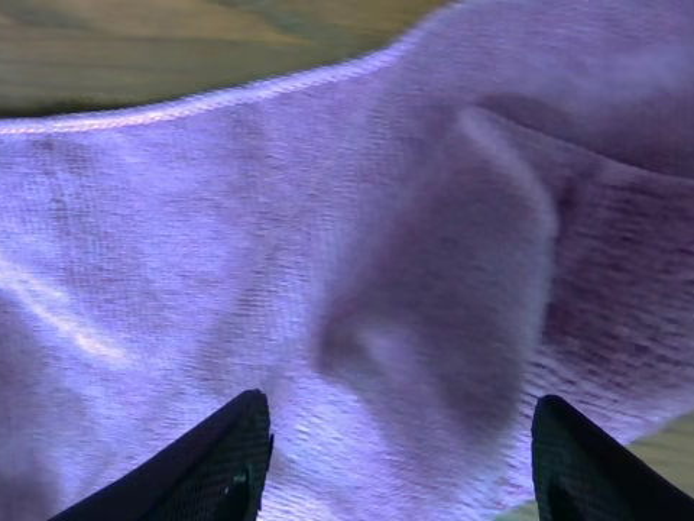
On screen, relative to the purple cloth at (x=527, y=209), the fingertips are lower.
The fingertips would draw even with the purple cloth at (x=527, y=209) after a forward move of 43 millimetres.
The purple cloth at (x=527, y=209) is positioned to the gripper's right.
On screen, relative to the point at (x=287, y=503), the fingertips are higher.
